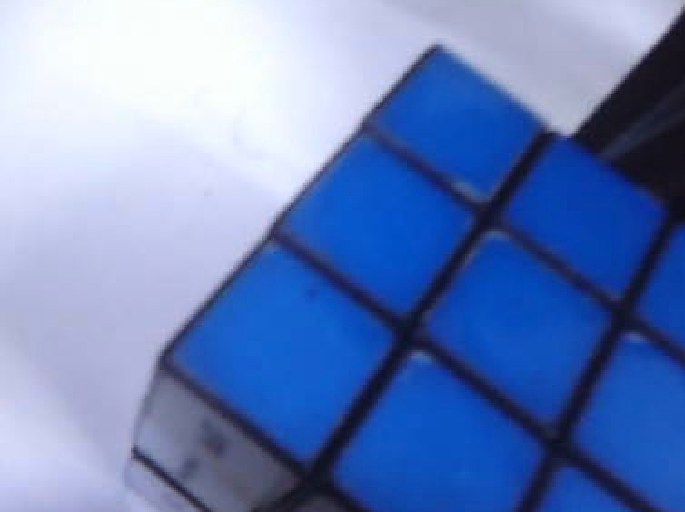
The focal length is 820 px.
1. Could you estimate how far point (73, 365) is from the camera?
13.3 centimetres
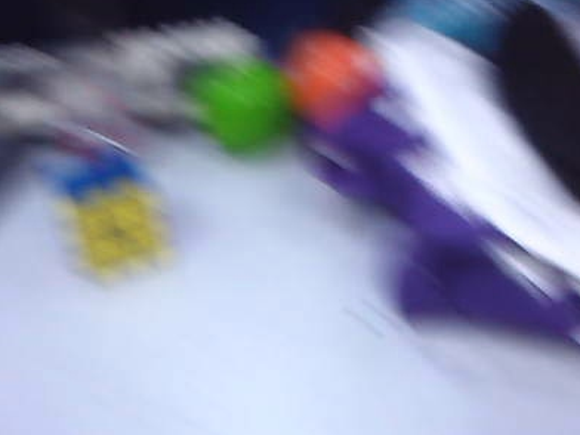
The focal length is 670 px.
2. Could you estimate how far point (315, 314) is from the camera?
37.8 centimetres
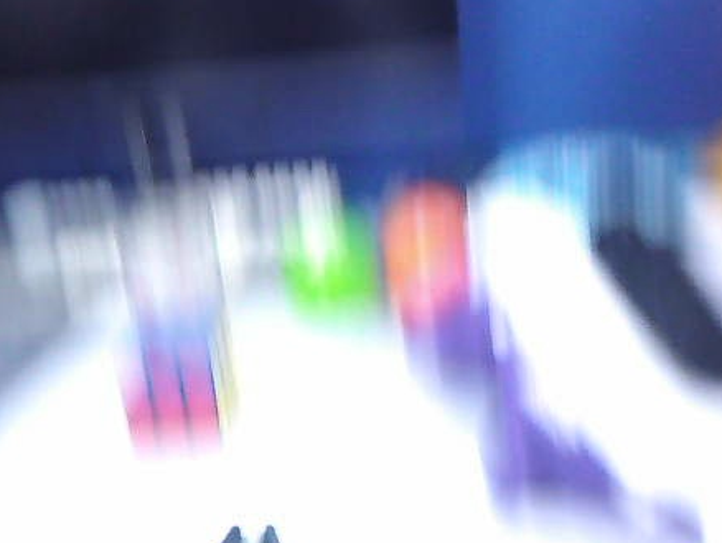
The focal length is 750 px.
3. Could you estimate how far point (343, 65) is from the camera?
60.4 centimetres
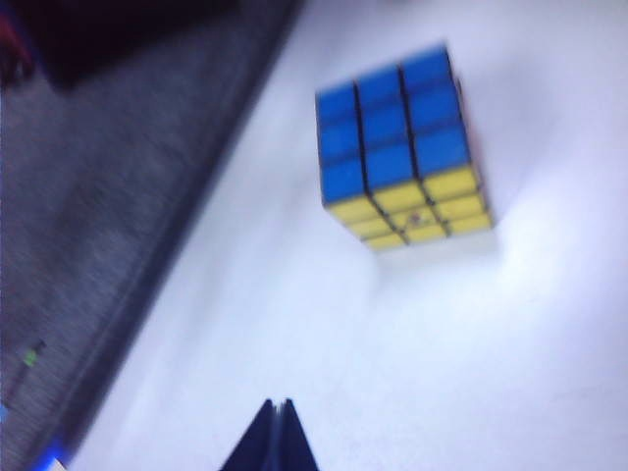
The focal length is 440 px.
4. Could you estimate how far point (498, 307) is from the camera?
18.3 centimetres
